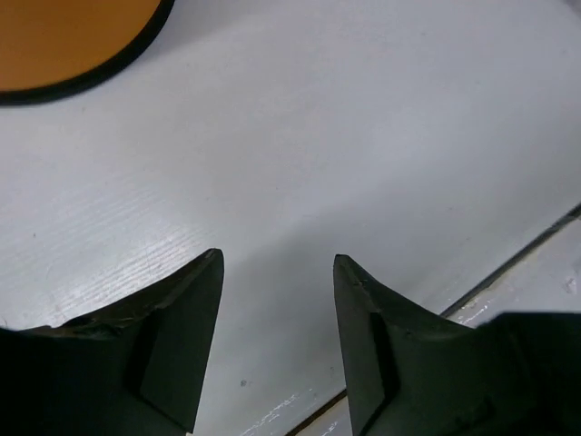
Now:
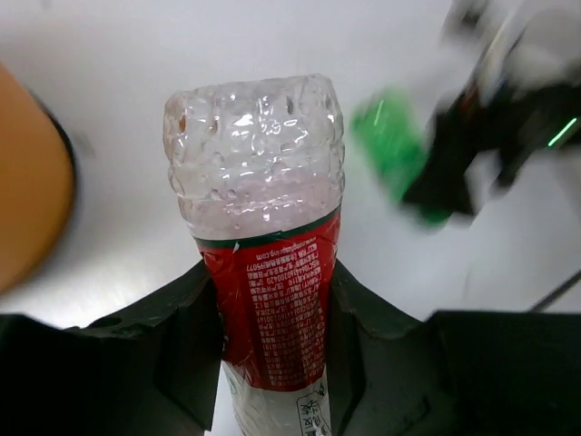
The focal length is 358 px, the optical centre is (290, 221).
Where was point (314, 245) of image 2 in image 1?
moved
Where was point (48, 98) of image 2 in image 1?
out of view
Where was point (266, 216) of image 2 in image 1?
out of view
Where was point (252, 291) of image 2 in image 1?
moved
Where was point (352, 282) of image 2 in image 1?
on the gripper
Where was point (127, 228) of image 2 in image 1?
out of view
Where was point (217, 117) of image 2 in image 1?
out of view
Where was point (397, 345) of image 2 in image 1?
on the gripper
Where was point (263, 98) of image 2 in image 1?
out of view
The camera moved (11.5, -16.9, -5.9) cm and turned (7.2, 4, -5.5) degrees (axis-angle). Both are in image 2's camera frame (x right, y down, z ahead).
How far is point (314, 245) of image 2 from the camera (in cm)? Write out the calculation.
In image 1: it moved, so can't triangulate
Depth by eye ≈ 10.3 cm
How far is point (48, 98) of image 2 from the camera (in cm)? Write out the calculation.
In image 1: out of view, so can't triangulate
Depth by eye ≈ 35.9 cm
